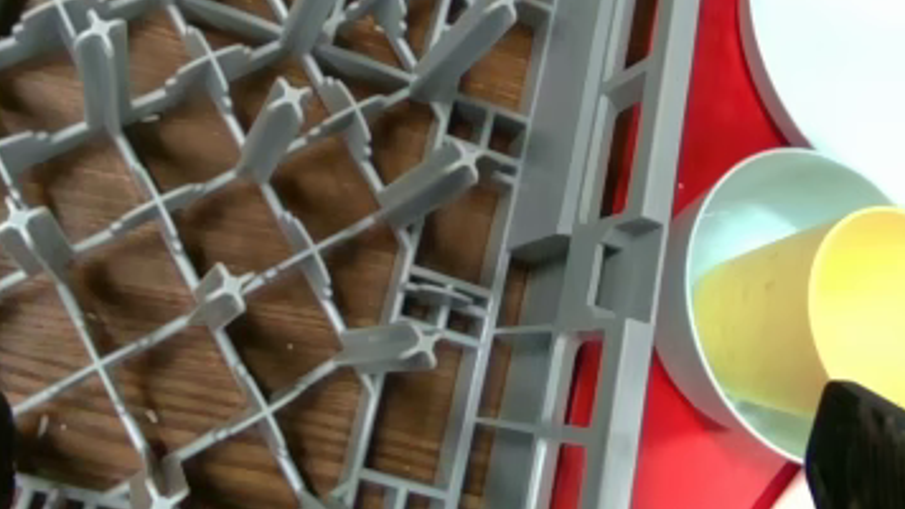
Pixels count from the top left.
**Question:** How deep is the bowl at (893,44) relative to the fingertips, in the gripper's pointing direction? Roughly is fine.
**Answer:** Approx. 32 cm.

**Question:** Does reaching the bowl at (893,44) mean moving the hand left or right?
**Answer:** Right, no doubt.

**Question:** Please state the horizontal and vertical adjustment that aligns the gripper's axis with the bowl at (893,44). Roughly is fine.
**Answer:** You'd move 24 cm right and 7 cm down.

